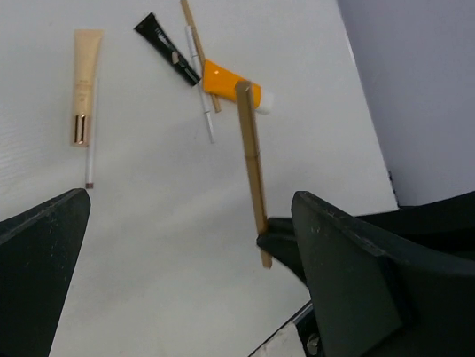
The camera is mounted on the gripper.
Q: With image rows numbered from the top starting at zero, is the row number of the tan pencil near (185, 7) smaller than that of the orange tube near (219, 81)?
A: yes
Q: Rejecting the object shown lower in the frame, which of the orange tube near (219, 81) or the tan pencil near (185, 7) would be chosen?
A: the tan pencil
